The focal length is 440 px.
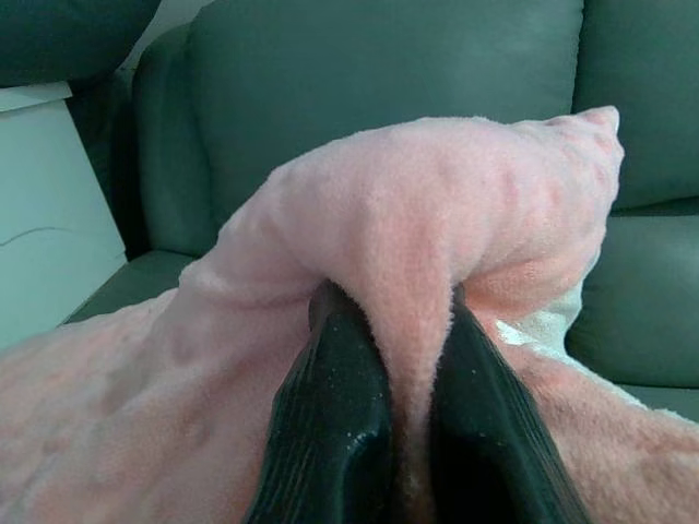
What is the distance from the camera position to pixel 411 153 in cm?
8.4

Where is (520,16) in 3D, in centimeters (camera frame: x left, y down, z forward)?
(-19.6, -28.3, 51.2)

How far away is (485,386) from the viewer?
61mm

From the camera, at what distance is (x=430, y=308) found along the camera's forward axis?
67mm

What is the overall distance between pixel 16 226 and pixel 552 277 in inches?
24.41

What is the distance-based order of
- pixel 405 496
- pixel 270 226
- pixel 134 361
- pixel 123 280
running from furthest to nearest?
pixel 123 280 → pixel 134 361 → pixel 270 226 → pixel 405 496

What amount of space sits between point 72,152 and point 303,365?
0.718 m

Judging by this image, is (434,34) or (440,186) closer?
(440,186)

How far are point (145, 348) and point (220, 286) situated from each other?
36 mm

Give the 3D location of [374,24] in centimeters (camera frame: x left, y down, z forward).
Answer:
(-2.7, -28.0, 52.4)

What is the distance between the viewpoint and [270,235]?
10.7 centimetres

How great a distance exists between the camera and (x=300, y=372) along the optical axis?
0.208 ft

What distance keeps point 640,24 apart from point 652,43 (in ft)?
0.085

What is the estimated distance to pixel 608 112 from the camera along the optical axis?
0.588 ft

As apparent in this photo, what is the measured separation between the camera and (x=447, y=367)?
2.50 inches

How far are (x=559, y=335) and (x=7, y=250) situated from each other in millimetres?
606

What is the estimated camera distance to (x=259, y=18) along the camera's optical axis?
0.561 m

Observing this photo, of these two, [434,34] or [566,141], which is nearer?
[566,141]

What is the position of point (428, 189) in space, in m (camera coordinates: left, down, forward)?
(-0.013, -0.012, 0.076)

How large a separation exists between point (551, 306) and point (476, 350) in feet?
0.231

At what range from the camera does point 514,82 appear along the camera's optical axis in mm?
522

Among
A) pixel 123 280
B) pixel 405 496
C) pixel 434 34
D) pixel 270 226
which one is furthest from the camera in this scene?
pixel 123 280
